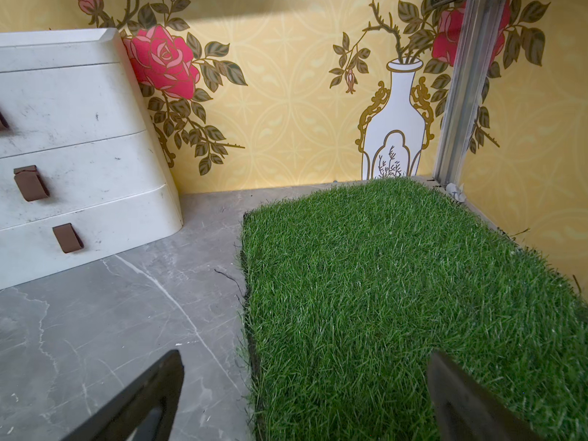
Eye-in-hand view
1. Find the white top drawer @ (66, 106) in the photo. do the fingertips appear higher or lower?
Lower.
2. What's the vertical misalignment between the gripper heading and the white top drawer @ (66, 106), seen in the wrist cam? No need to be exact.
Up by 71 mm.
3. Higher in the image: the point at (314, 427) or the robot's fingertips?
The robot's fingertips.
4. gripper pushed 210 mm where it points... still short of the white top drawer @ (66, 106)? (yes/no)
Yes.
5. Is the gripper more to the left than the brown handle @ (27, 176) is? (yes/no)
No.
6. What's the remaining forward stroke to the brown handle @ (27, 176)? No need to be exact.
227 mm.
